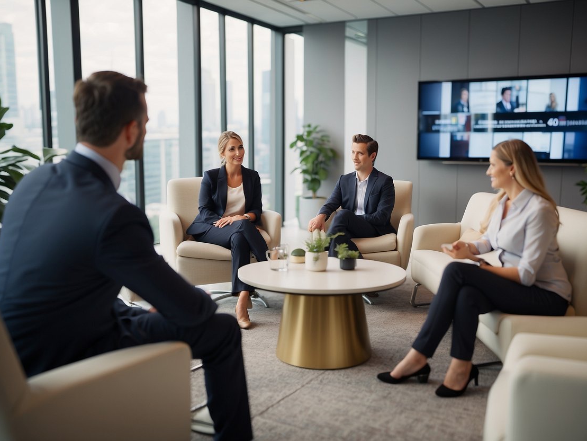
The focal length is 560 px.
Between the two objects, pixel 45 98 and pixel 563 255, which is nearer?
pixel 563 255

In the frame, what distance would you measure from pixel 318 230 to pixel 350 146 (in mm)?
2996

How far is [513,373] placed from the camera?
1526 mm

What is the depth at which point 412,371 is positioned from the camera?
2.63 metres

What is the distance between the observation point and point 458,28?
6209 mm

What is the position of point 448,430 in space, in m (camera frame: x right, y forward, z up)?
(0.61, 2.21, -0.82)

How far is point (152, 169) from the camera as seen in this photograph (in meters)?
5.86

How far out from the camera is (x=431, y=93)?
6.39 m

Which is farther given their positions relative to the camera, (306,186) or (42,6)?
(306,186)

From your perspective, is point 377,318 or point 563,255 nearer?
point 563,255

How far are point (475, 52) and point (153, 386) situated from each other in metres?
5.64

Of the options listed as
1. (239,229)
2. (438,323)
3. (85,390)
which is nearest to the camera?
(85,390)

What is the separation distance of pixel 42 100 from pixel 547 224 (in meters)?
3.95

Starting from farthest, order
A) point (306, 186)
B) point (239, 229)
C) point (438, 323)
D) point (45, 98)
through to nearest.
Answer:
point (306, 186), point (45, 98), point (239, 229), point (438, 323)

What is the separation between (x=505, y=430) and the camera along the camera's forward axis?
1.59m

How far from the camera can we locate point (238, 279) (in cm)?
355

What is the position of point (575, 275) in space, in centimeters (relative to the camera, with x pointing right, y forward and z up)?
(133, 266, -26)

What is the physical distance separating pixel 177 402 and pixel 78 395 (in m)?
0.34

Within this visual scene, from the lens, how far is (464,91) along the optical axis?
20.4 feet

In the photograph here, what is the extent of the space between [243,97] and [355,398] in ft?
16.9

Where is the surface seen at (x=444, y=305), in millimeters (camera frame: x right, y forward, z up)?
(678, 2536, -382)

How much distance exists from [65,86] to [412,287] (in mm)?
3354

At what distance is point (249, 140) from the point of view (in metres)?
7.19
